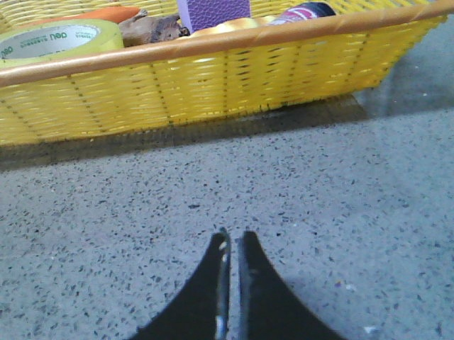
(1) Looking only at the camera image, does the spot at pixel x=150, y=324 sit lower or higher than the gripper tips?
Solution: Lower.
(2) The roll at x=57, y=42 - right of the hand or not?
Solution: No.
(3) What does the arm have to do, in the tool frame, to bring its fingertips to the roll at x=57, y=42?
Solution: Left 15.0 centimeters, up 6.2 centimeters and forward 23.3 centimeters.
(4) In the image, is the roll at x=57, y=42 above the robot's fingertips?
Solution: Yes.
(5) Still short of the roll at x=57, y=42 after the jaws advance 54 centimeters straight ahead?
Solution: No.
